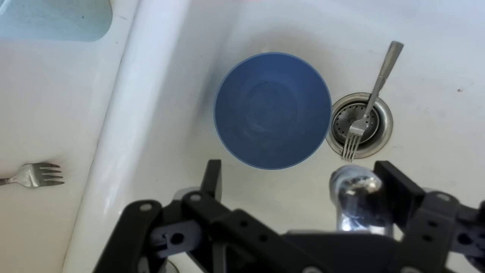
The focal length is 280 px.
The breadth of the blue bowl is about seventeen centimetres.
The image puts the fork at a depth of forty-five centimetres.
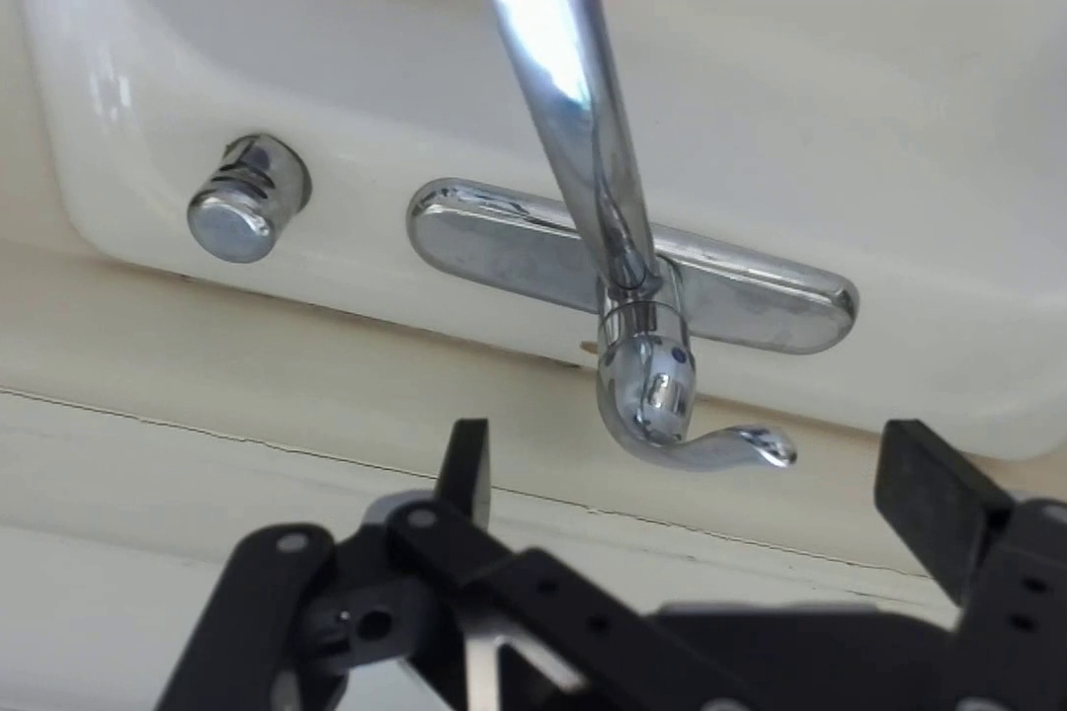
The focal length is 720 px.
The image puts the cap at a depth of thirty-four centimetres.
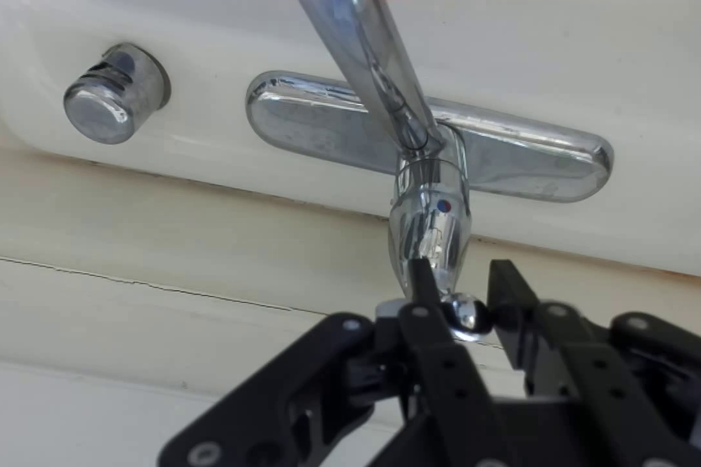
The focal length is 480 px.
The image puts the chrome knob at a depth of twenty-eight centimetres.
